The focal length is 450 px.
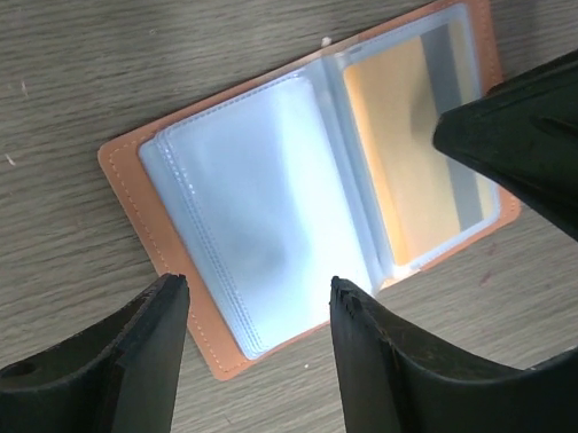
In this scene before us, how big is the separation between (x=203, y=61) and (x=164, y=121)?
2.4cm

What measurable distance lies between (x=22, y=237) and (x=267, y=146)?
0.088m

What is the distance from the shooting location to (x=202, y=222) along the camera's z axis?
157 mm

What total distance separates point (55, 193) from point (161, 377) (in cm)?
7.6

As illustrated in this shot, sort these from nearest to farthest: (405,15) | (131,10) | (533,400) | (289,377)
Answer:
1. (533,400)
2. (131,10)
3. (405,15)
4. (289,377)

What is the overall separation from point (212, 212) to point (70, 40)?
2.74 inches

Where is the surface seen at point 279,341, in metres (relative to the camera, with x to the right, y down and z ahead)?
(-0.004, 0.053, 0.187)

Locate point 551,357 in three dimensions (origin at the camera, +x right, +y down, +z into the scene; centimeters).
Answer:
(15.3, 8.3, 26.5)

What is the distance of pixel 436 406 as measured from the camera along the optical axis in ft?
0.198

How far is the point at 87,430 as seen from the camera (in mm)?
63

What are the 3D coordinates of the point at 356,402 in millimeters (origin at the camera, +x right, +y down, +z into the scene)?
(16, 45, 109)

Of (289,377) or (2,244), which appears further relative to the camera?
(289,377)

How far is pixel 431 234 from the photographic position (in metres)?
0.199

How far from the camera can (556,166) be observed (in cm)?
13.8

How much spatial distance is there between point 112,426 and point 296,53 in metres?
0.134

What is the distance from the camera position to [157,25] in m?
0.144

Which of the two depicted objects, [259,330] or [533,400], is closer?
[533,400]

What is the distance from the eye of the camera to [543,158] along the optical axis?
0.140 meters

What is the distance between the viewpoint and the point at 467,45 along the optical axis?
0.187 meters

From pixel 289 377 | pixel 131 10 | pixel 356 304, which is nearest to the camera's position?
pixel 356 304

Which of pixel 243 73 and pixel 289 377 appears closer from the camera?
pixel 243 73

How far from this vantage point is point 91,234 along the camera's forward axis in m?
0.153

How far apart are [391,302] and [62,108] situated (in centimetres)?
15.7
